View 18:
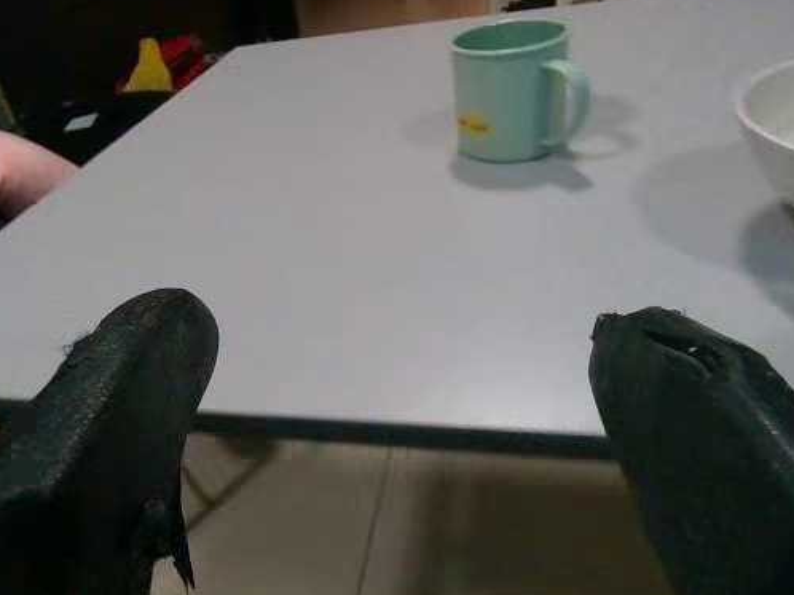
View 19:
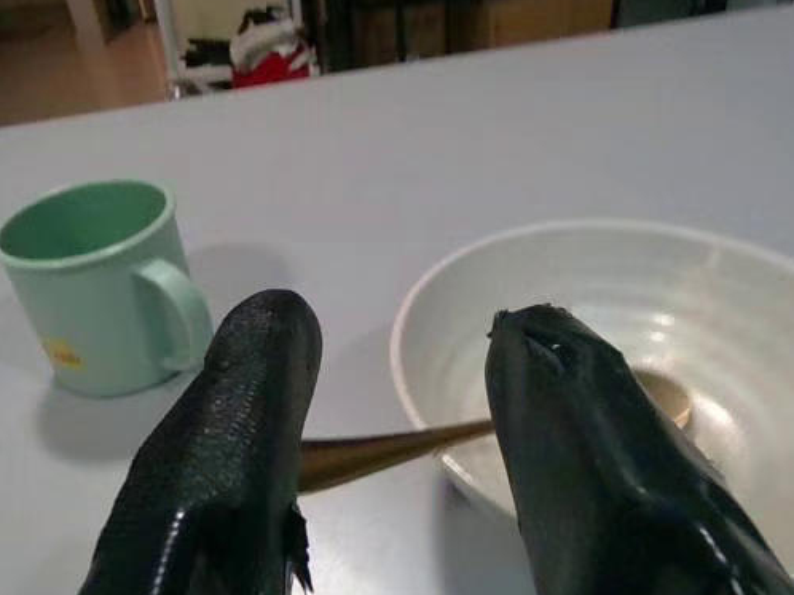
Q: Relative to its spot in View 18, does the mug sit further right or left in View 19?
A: Left
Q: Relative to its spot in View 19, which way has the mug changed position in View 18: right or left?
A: Right
